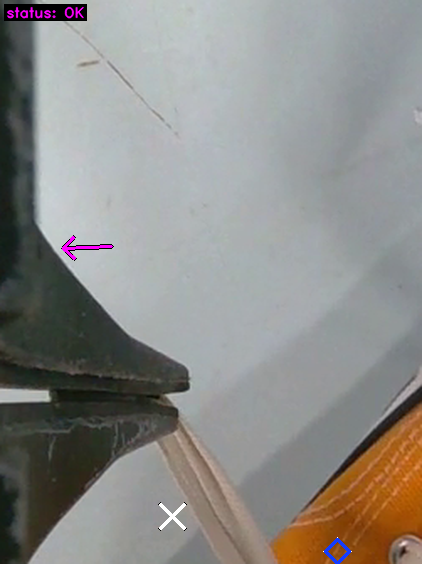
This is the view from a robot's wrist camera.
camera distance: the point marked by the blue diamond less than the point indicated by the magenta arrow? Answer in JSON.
{"value": true}
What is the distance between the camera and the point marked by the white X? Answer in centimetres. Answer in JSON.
{"value_cm": 20.7}
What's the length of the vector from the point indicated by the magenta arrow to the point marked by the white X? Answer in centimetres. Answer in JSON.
{"value_cm": 8.3}
